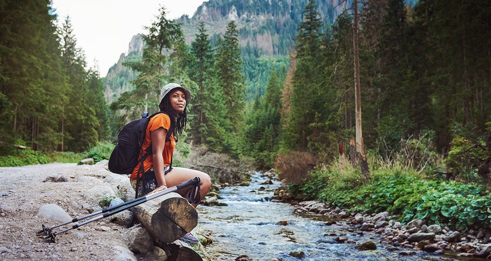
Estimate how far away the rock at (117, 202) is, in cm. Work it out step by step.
Opposite edges: (109, 206), (123, 200)
Actual size ≈ 20.0 cm
Apparent size = √((123 - 109)² + (206 - 200)²) = 15 px
Focal length ≈ 330 px
Depth = focal length × actual size / apparent size = 330 × 20.0 / 15 = 440.0 cm
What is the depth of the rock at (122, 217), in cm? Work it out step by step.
Opposite edges: (111, 219), (134, 219)
Actual size ≈ 28.7 cm
Apparent size = 134 - 111 = 23 px
Depth = focal length × actual size / apparent size = 330 × 28.7 / 23 = 411.8 cm
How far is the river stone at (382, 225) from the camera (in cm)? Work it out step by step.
Opposite edges: (374, 225), (388, 222)
Actual size ≈ 34.7 cm
Apparent size = √((388 - 374)² + (225 - 222)²) = 14 px
Depth = focal length × actual size / apparent size = 330 × 34.7 / 14 = 817.9 cm
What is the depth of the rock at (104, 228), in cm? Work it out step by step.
Opposite edges: (95, 228), (111, 229)
Actual size ≈ 17.6 cm
Apparent size = √((111 - 95)² + (229 - 228)²) = 16 px
Depth = focal length × actual size / apparent size = 330 × 17.6 / 16 = 363.0 cm
